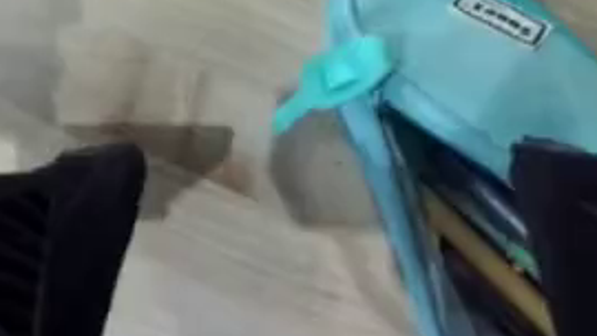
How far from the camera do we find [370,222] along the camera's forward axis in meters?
0.351

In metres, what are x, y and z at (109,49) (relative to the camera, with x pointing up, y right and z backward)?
(0.055, -0.087, -0.374)

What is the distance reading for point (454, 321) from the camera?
10.68 inches

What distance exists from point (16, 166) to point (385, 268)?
0.185 metres

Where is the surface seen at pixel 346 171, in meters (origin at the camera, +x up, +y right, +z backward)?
(-0.001, 0.021, -0.351)

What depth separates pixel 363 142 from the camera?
0.251m

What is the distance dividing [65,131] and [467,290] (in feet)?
0.656

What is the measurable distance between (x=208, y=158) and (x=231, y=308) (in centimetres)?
6.9

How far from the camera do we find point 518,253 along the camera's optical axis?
0.978 feet

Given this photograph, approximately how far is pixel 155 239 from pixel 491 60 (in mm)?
189

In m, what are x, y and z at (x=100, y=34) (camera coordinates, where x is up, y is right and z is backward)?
(0.062, -0.092, -0.375)

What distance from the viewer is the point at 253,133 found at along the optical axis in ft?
1.182

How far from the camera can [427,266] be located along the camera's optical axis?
25.5 cm

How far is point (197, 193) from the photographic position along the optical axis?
1.219 ft

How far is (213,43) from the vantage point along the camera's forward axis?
1.181 ft

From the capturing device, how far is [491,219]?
0.292 metres
